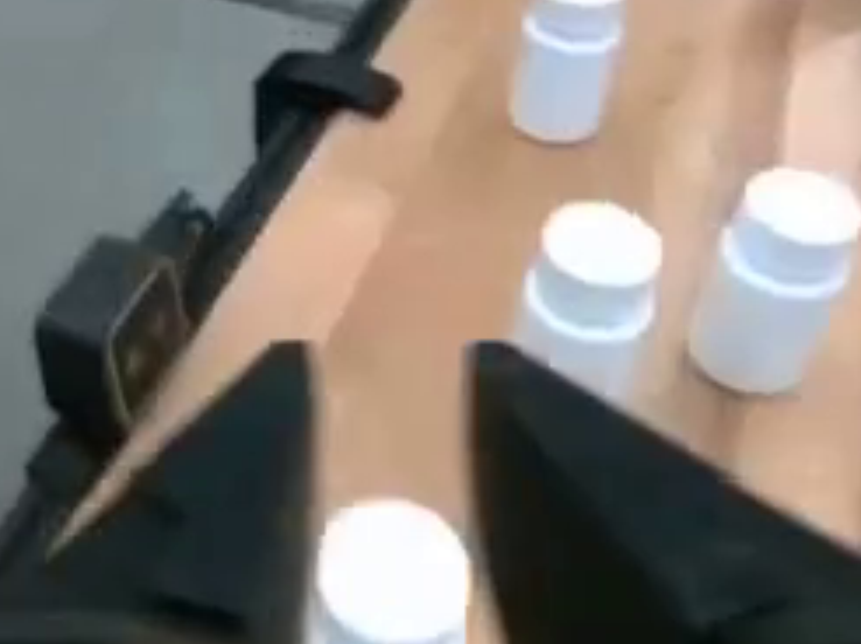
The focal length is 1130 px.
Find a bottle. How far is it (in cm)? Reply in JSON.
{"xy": [778, 278], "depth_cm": 34.8}
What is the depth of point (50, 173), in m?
1.669
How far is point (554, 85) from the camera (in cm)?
46.1
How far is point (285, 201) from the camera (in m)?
0.449
